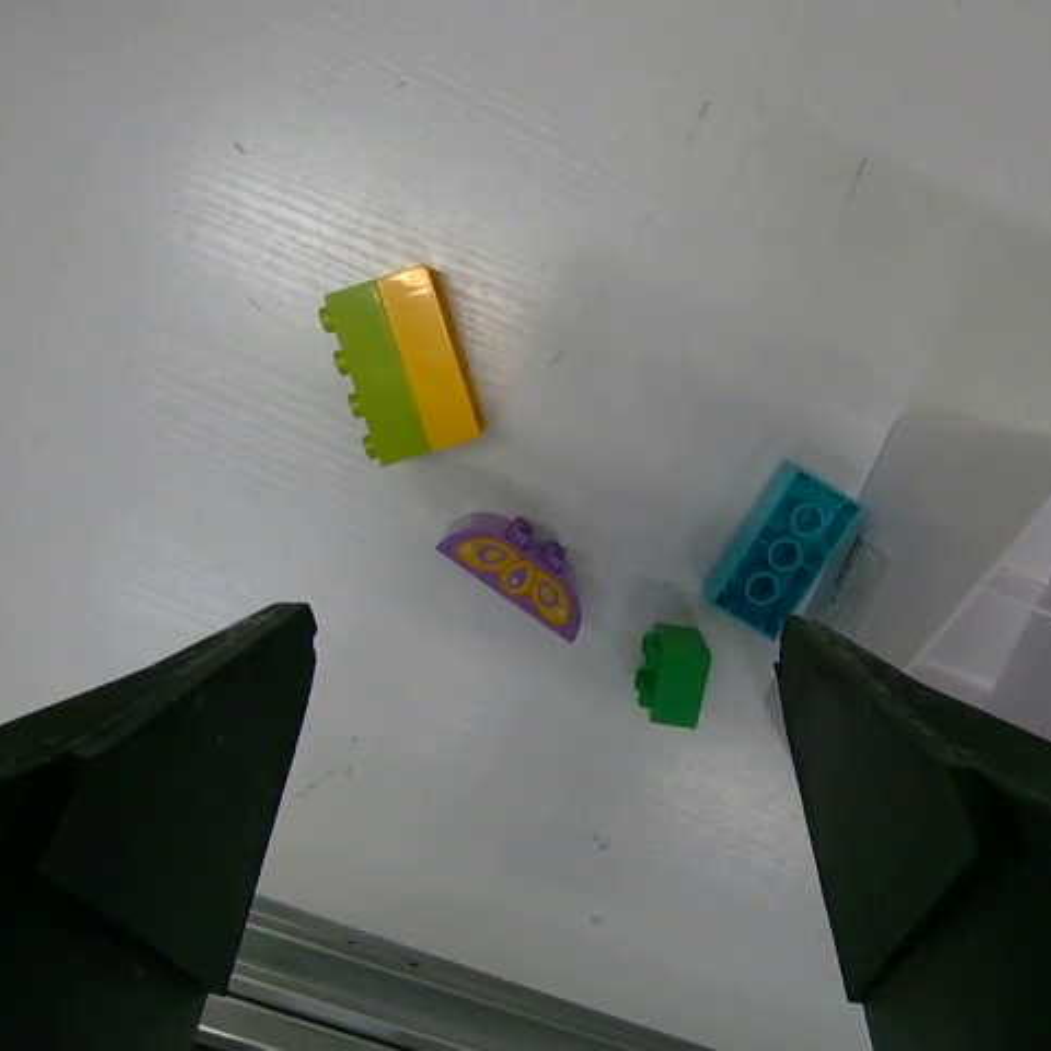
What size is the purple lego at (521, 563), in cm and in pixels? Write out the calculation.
Actual size ≈ 5.5 cm
Opposite edges: (460, 521), (579, 603)
Size in the image = sqrt((579 - 460)^2 + (603 - 521)^2) = 145 px
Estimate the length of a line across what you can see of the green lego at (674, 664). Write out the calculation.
Actual size ≈ 3.9 cm
Opposite edges: (663, 724), (681, 627)
Size in the image = sqrt((681 - 663)^2 + (724 - 627)^2) = 99 px
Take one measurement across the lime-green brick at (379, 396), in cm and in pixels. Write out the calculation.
Actual size ≈ 6.2 cm
Opposite edges: (345, 290), (399, 459)
Size in the image = sqrt((399 - 345)^2 + (459 - 290)^2) = 177 px
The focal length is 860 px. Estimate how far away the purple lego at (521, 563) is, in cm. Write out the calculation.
Depth = focal length * actual size / size in the image = 860 * 5.5 / 145 = 32.6 cm
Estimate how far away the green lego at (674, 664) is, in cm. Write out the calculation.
Depth = focal length * actual size / size in the image = 860 * 3.9 / 99 = 33.9 cm
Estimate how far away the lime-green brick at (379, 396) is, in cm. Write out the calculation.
Depth = focal length * actual size / size in the image = 860 * 6.2 / 177 = 30.1 cm
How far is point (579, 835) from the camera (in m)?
0.384
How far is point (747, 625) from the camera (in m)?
0.364
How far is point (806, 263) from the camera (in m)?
0.333
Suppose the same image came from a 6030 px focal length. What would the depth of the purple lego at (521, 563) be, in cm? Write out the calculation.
Depth = focal length * actual size / size in the image = 6030 * 5.5 / 145 = 228.7 cm
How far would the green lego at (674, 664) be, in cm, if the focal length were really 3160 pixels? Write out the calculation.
Depth = focal length * actual size / size in the image = 3160 * 3.9 / 99 = 124.5 cm
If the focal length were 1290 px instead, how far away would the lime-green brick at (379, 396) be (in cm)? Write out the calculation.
Depth = focal length * actual size / size in the image = 1290 * 6.2 / 177 = 45.2 cm
